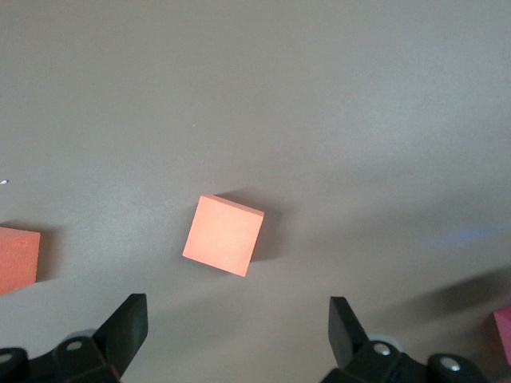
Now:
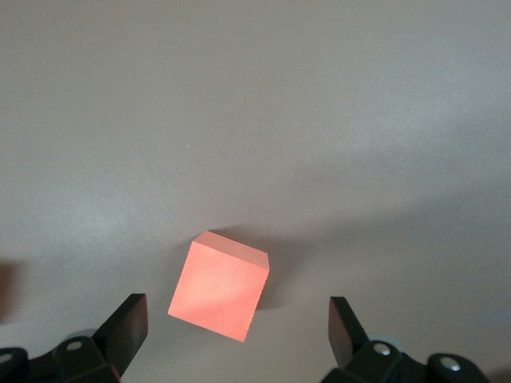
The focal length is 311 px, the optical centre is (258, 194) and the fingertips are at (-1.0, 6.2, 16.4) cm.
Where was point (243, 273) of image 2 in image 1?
[243, 225]
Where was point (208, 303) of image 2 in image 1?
[214, 246]
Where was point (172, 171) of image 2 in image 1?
[181, 147]
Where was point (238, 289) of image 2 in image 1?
[238, 236]
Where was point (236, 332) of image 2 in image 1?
[238, 269]
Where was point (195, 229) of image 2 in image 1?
[202, 194]
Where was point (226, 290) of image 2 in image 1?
[228, 238]
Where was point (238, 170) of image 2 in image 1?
[237, 144]
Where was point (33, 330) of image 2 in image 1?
[72, 285]
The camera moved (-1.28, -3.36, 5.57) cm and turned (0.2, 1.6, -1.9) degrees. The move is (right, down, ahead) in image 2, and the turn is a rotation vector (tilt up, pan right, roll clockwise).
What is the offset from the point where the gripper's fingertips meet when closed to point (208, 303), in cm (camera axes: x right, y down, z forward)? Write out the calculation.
Same point in image 1: (214, 246)
Lens distortion: small
With the camera's turn undone = (214, 246) rotated by (-0.2, -1.6, 1.9) degrees = (203, 246)
Disparity in y = 246 - 303 = -57 px
Pixels from centre = 246 - 194 = 52 px
Depth = (focal length * move down - pixels from centre * move ahead) / disparity = (311 * (-3.36) - 52 * 5.57) / (-57) = (-1044.96 - 289.64) / (-57) = -1334.6 / (-57) = 23.4 cm
Right of the camera = (x - centre x) * depth / focal length = (208 - 258) * 23.4 / 311 = -3.8 cm
Down from the camera = (y - centre y) * depth / focal length = (303 - 194) * 23.4 / 311 = 8.2 cm
Offset = (right, down, depth) - fingertips = (-3.8, 8.2, 23.4) - (-1.0, 6.2, 16.4) = (-2.8, 2.0, 7.0) cm
Between the fingers? no
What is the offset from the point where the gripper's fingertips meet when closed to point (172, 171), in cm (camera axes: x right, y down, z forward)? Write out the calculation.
Same point in image 1: (181, 147)
Lens distortion: small
With the camera's turn undone = (181, 147) rotated by (-0.2, -1.6, 1.9) degrees = (173, 145)
Disparity in y = 145 - 171 = -26 px
Pixels from centre = 145 - 194 = -49 px
Depth = (focal length * move down - pixels from centre * move ahead) / disparity = (311 * (-3.36) - (-49) * 5.57) / (-26) = (-1044.96 - (-272.93)) / (-26) = -772.03 / (-26) = 29.7 cm
Right of the camera = (x - centre x) * depth / focal length = (172 - 258) * 29.7 / 311 = -8.2 cm
Down from the camera = (y - centre y) * depth / focal length = (171 - 194) * 29.7 / 311 = -2.2 cm
Offset = (right, down, depth) - fingertips = (-8.2, -2.2, 29.7) - (-1.0, 6.2, 16.4) = (-7.2, -8.4, 13.3) cm
Between the fingers? no
